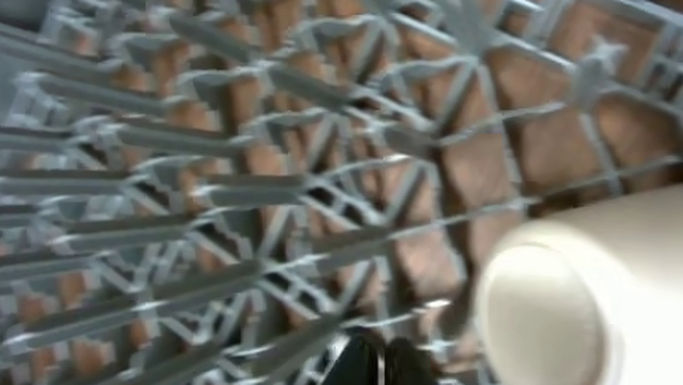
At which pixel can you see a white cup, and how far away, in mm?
[651,309], 121 mm

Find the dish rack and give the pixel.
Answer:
(205, 188)

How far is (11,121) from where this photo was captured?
326mm

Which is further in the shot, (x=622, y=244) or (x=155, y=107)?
(x=155, y=107)

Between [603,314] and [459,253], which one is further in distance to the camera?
[459,253]

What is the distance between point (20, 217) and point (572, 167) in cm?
33.5

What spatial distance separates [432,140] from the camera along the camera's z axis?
233mm

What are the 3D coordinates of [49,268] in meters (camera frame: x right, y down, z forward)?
(-0.169, 0.044, 0.294)

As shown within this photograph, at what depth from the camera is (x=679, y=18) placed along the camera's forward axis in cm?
19.3

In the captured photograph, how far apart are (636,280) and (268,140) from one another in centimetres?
18.3

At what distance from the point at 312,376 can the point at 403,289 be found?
67 millimetres

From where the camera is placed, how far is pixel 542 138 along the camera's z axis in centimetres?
22.6

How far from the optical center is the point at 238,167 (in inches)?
11.18

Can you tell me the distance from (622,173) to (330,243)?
0.14 meters

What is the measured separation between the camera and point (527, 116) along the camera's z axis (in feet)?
0.73

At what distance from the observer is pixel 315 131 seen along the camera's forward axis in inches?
10.36

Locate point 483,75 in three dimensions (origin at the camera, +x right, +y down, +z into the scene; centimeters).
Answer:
(6.9, -5.7, 22.9)

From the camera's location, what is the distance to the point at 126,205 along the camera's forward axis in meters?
0.31

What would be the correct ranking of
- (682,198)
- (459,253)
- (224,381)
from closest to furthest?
(682,198) < (459,253) < (224,381)
